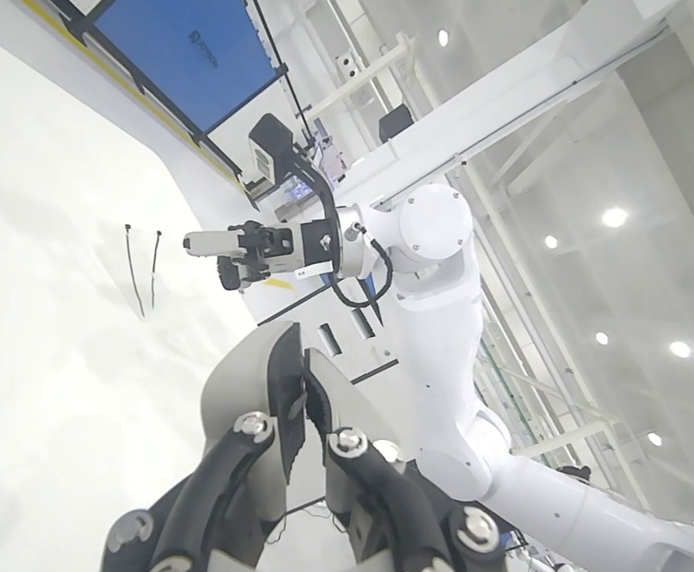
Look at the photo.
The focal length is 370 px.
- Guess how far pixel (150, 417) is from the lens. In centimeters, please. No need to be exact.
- ~30 cm
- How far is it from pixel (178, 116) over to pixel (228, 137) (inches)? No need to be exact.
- ~22 in
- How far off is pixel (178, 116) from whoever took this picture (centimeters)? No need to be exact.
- ~278 cm
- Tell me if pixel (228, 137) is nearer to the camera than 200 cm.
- No
